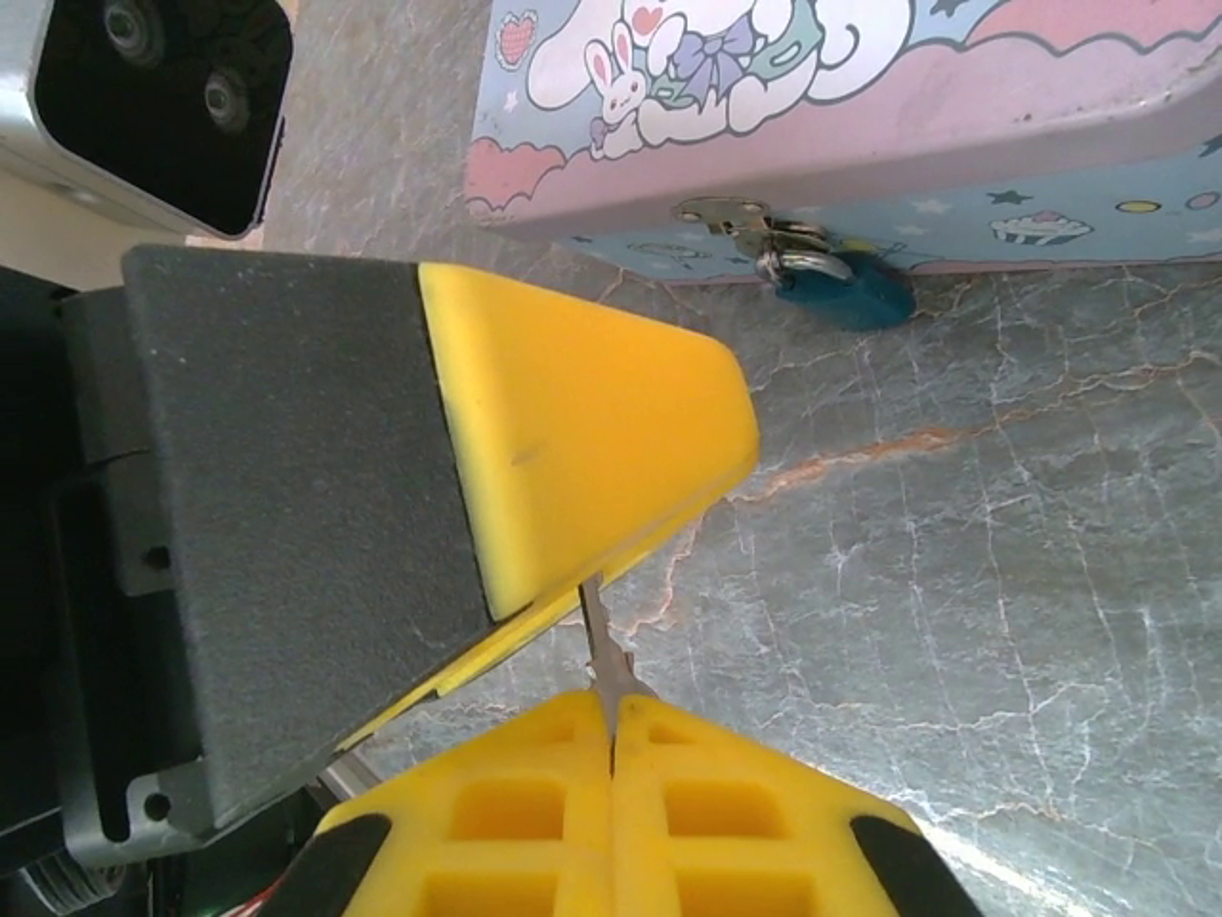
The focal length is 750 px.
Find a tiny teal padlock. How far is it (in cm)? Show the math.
Pixel: (871, 300)
Edge pixels: (776, 291), (911, 291)
Size in pixels = 911 - 776 = 135 px
Actual size ≈ 3.3 cm
Distance from the camera = focal length * actual size / size in pixels = 750 * 3.3 / 135 = 18.3 cm
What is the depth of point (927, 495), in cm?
17.9
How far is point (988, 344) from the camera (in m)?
0.172
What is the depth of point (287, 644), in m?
0.066
